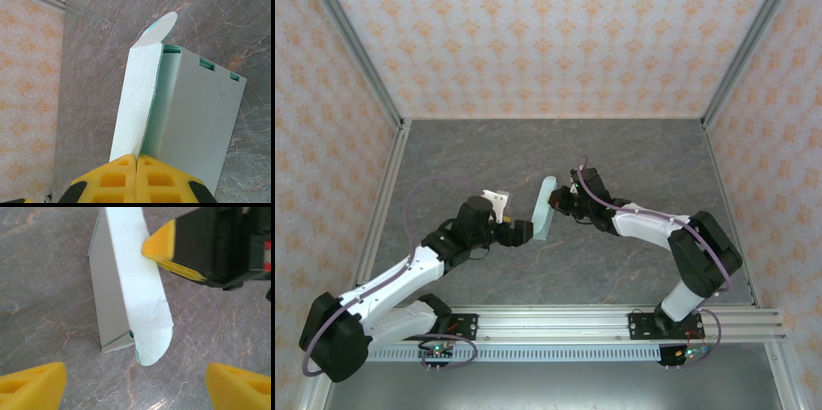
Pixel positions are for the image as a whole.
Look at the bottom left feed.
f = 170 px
Tell me how far the end effector's fingertips are from the paper box located at (135,287). About 0.078 meters
